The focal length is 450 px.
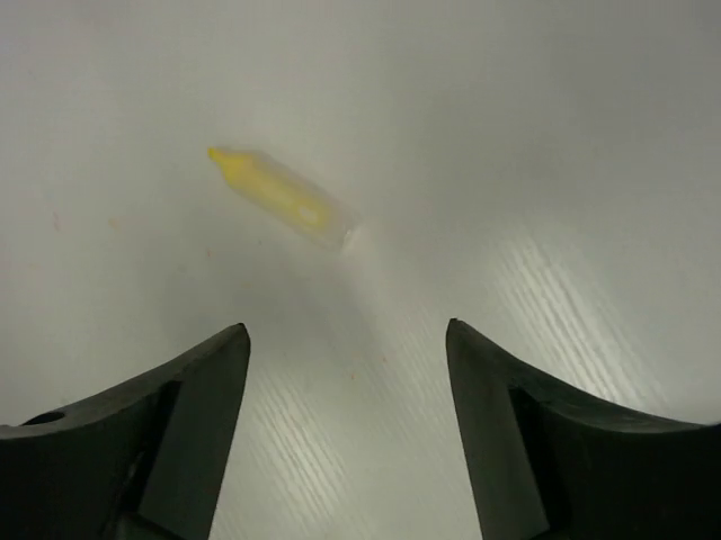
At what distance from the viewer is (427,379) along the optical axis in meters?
0.260

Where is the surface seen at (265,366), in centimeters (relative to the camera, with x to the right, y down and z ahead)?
(-6.0, 5.7, 27.3)

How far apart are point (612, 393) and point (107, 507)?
25.4 centimetres

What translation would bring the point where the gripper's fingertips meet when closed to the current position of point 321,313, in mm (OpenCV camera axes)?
(-19, 5, 119)

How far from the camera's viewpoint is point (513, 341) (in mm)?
253

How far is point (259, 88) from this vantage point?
0.900 feet

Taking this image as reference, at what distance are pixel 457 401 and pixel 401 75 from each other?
20.2cm

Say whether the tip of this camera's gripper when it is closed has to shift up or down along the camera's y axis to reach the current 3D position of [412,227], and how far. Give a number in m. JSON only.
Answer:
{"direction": "up", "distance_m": 0.046}

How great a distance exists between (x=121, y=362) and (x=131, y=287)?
5.0cm

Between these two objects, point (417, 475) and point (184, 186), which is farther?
point (184, 186)

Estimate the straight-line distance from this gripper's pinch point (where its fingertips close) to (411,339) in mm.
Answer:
118

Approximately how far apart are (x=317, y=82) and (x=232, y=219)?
3.88 inches

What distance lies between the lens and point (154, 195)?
0.283 meters

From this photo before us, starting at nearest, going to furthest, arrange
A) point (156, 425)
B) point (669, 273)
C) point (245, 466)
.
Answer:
point (156, 425), point (669, 273), point (245, 466)

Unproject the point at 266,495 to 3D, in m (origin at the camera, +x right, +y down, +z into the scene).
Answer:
(-0.059, 0.137, 0.273)

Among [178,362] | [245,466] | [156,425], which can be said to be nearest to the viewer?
[156,425]

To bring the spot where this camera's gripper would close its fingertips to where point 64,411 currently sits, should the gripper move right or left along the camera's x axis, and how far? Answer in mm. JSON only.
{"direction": "left", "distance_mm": 47}

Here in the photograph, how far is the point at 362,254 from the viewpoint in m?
0.265

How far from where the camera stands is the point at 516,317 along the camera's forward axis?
0.830ft

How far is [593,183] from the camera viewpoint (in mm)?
248

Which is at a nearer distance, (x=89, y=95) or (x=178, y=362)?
(x=178, y=362)

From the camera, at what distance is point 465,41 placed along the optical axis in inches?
10.16

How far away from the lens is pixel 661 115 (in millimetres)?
243

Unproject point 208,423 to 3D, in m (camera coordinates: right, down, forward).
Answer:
(-0.038, 0.037, 0.110)

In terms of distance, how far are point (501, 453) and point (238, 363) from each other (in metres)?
0.080

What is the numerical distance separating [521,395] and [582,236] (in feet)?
0.637
